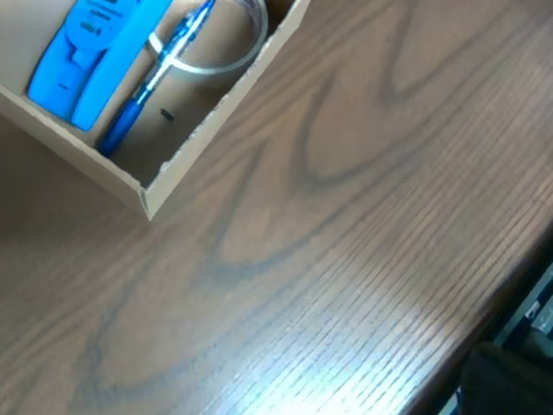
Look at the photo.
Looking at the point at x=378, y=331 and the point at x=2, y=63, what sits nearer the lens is the point at x=2, y=63.
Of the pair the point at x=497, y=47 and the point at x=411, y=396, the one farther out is the point at x=497, y=47.
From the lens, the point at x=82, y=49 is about 12.7 inches away.
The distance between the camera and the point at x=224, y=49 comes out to 15.1 inches.
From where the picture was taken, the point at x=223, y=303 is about 13.8 inches away.
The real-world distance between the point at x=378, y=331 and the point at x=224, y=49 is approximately 9.2 inches.
